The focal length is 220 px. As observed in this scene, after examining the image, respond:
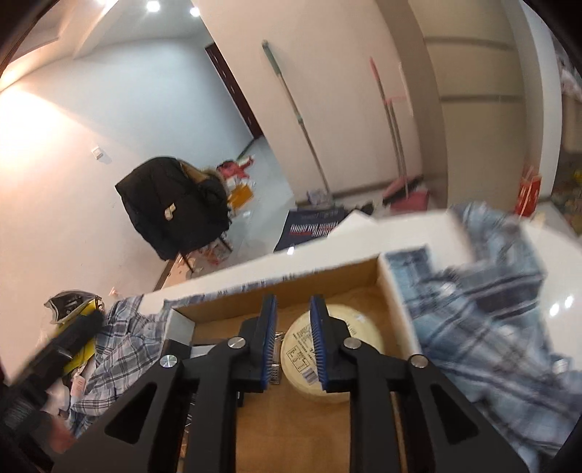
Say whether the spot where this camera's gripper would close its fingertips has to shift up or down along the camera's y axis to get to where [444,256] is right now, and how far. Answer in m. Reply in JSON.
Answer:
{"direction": "up", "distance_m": 0.023}

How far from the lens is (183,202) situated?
1196 millimetres

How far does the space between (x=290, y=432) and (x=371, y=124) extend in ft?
4.645

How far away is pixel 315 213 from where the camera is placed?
1546 millimetres

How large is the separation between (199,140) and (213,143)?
0.315 meters

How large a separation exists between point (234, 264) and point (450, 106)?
157.7cm

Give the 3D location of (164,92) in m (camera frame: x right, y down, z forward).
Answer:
(-1.541, -1.847, 1.944)

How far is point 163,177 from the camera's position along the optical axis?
43.94 inches

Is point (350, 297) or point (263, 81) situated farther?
point (263, 81)

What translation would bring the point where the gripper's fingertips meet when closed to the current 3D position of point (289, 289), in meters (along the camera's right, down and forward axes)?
(-0.002, 0.007, 0.077)

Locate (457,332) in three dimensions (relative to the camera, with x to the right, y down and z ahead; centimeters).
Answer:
(12.9, 6.9, 12.7)

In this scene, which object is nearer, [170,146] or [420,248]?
[420,248]

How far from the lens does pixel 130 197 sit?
1089mm

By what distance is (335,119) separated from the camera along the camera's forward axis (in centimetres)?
116.7

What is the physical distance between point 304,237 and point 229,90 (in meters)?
3.532

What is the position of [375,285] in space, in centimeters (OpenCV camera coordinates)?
(8.0, 4.0, 19.7)

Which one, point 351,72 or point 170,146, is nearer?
point 351,72

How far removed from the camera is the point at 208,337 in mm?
236

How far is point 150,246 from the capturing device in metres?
1.731

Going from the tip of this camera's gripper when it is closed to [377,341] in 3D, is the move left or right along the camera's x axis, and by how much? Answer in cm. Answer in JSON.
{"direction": "right", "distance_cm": 5.6}

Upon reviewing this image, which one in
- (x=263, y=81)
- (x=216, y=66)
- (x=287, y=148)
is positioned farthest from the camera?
(x=216, y=66)

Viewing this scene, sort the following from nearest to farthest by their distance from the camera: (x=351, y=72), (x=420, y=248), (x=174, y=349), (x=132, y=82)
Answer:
1. (x=174, y=349)
2. (x=420, y=248)
3. (x=351, y=72)
4. (x=132, y=82)

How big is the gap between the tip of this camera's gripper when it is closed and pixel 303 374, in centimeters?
5.0

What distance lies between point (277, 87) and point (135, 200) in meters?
1.086

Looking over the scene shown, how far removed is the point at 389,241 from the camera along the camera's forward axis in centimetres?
24.5

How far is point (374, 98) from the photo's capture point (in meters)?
1.025

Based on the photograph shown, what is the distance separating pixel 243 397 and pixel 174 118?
2894 millimetres
